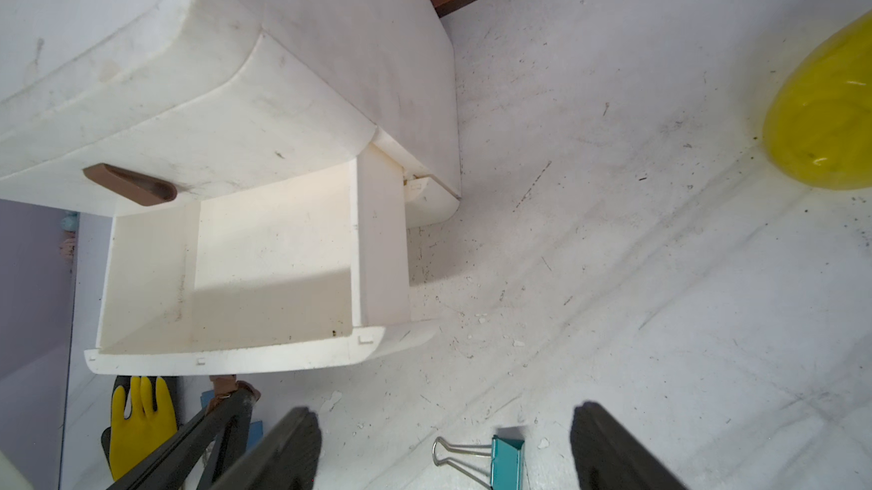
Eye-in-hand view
In the pointing direction, the distance still to close between the jaws and the brown strap handle located at (139, 187) is 115 millimetres.
To line the gripper up with the teal folded-metal binder clip located at (502, 484), it should move 47 millimetres right and 197 millimetres down.
Horizontally, the brown strap handle located at (139, 187) is offset from the gripper to the left.
The teal folded-metal binder clip located at (502, 484) lies ahead of the gripper tips, along the gripper axis, by 92 millimetres.
In my own camera frame, to point at the brown strap handle located at (139, 187) I have to go up.
